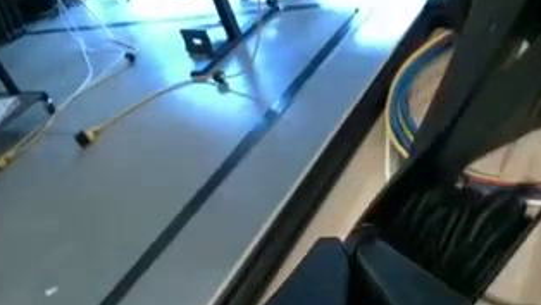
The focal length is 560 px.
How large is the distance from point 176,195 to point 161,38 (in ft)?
5.905

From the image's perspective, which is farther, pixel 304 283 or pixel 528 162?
pixel 528 162

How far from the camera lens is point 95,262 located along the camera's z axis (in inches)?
76.79

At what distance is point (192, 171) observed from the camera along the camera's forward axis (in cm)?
224.4

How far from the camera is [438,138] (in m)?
0.152

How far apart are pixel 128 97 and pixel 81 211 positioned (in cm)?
96.5

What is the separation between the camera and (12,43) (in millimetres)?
4551

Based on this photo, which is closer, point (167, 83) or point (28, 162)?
point (28, 162)

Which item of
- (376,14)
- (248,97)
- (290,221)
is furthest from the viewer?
(376,14)

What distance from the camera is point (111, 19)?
436.4 cm

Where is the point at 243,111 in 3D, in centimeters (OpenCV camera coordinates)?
(-11.9, -18.5, 253.0)

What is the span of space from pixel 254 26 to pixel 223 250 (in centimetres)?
186.2

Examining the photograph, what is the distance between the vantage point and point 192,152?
2.376 m

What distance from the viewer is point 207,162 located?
2.260 m

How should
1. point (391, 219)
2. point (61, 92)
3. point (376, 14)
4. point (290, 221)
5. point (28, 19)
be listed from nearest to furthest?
1. point (391, 219)
2. point (290, 221)
3. point (376, 14)
4. point (61, 92)
5. point (28, 19)

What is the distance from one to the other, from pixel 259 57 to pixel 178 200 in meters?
1.131

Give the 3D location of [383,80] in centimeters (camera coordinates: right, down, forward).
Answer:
(12.6, -8.0, 62.1)

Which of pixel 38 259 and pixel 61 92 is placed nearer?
pixel 38 259

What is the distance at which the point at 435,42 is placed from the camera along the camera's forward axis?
64.9 centimetres

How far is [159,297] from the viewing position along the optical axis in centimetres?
170.3

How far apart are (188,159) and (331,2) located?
1.496m

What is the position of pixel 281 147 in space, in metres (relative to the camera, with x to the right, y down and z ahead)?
(0.045, -0.019, 2.184)

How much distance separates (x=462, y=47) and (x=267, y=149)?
2045 mm
